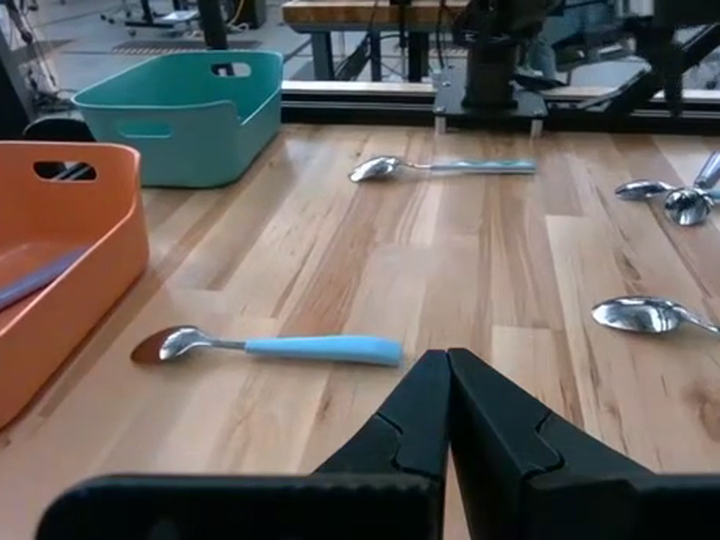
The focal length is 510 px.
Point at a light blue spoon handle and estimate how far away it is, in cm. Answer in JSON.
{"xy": [330, 348], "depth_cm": 27.7}
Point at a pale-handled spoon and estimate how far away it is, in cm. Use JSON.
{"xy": [372, 350], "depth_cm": 27.5}
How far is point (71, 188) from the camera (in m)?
0.352
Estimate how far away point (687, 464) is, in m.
0.226
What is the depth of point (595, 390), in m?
0.262
